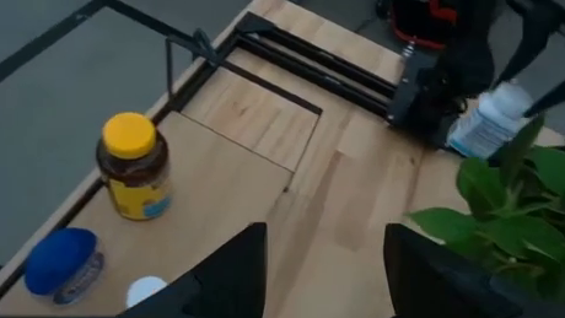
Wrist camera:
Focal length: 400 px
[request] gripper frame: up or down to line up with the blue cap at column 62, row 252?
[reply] Down.
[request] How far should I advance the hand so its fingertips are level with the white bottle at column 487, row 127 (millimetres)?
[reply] 314 mm.
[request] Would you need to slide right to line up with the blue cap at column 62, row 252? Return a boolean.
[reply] False
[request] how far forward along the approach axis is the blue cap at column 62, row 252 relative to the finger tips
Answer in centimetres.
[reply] 21.3 cm.
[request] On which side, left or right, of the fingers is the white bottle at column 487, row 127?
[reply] Right.
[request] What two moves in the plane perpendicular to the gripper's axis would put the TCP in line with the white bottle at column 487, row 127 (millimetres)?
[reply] Right by 191 mm, down by 39 mm.
